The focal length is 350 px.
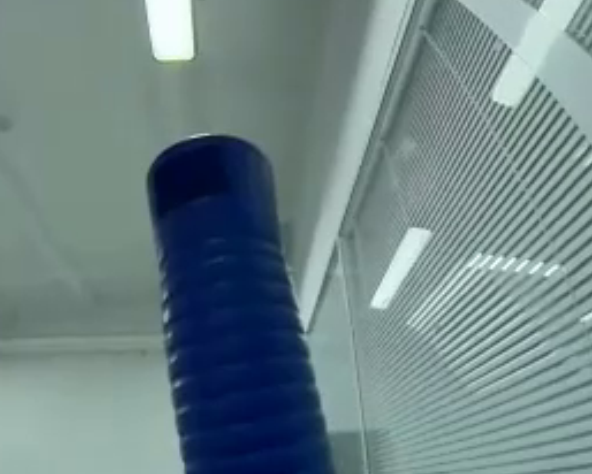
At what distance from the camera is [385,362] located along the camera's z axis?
115.5cm

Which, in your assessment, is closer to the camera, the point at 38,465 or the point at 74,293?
the point at 38,465

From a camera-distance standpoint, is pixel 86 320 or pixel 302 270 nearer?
pixel 302 270

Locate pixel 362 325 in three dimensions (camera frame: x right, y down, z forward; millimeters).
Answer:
(291, 372, 1455)

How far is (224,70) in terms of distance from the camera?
254.4 centimetres

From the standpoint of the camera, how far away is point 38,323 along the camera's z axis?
12.782 feet

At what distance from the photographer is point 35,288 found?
3.708 meters

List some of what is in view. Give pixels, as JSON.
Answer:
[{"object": "ribbed blue grip", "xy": [243, 445]}]

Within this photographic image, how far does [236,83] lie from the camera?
2.637 meters

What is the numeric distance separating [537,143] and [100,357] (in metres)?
4.588

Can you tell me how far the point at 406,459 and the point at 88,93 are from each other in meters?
2.980

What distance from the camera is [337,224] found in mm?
1870

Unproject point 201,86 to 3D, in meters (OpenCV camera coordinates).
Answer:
(-0.672, -1.125, 2.610)

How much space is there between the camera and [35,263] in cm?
344.1

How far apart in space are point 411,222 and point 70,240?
349.5cm

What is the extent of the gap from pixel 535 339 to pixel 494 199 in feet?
0.993

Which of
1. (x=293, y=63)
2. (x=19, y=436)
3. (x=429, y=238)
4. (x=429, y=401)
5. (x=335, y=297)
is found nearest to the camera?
(x=429, y=401)

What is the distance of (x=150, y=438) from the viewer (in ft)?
10.882
